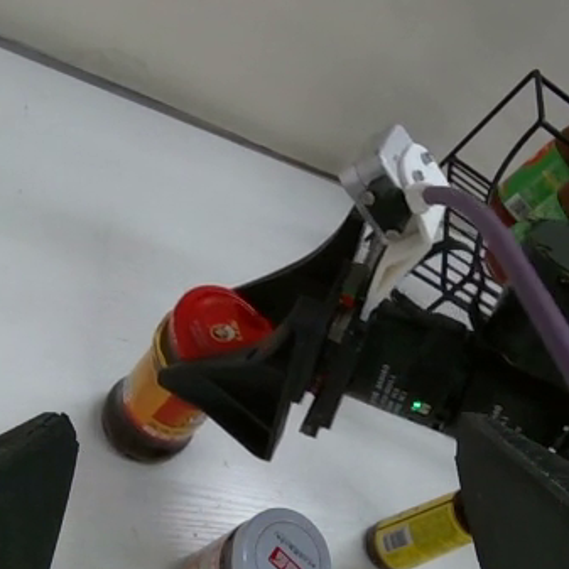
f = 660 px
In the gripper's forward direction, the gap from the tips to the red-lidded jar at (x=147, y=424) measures 14.8 cm.
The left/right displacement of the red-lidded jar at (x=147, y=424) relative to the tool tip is 8.4 cm to the left.
